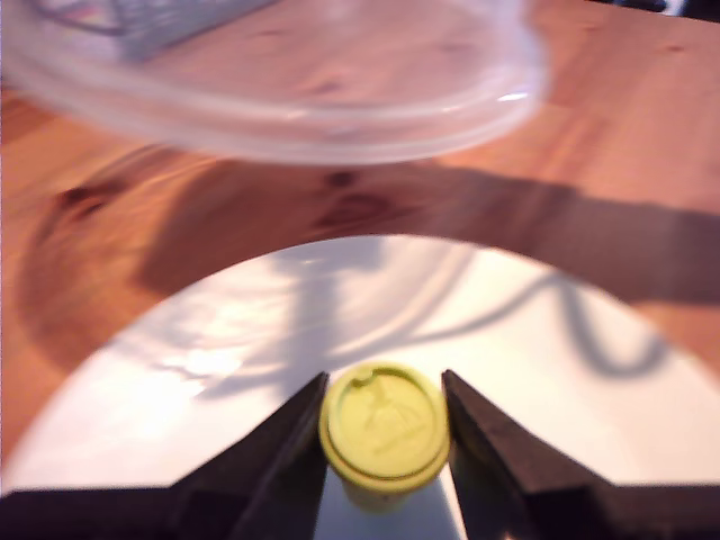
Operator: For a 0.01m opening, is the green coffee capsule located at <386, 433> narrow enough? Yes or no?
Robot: No
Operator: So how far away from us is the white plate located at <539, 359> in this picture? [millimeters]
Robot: 170mm
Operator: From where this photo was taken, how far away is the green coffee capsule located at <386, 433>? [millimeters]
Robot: 108mm
